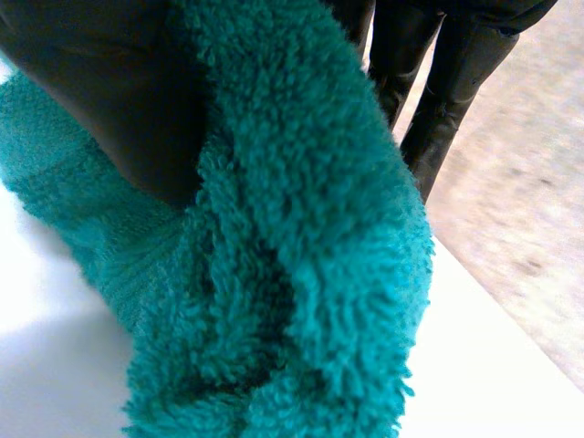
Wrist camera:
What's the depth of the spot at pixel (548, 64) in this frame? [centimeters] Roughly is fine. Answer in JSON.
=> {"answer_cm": 51}
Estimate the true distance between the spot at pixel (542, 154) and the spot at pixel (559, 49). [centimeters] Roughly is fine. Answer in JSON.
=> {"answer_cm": 15}
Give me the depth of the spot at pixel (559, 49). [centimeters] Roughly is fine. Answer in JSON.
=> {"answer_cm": 50}
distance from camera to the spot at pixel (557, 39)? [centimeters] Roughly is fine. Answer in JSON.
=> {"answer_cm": 50}
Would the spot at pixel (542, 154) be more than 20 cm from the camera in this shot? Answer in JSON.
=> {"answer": true}
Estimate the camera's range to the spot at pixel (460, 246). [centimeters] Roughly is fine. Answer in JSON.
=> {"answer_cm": 57}
